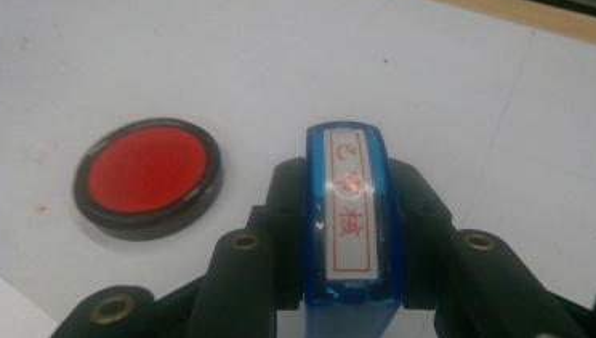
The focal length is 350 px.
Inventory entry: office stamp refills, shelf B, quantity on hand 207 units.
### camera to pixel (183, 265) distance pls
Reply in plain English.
It's 15.3 cm away.

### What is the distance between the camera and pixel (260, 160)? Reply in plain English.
It's roughly 19.0 cm from the lens.

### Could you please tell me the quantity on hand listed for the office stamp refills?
The listed quantity on hand is 207 units.

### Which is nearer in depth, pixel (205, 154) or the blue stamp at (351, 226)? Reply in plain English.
The blue stamp at (351, 226) is closest.

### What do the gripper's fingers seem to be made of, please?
They seem to be made mostly of black plastic, with brass-coloured metal inserts.

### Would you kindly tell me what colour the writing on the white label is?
It is red.

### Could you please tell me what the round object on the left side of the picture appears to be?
It appears to be an ink pad in a round, dark case.

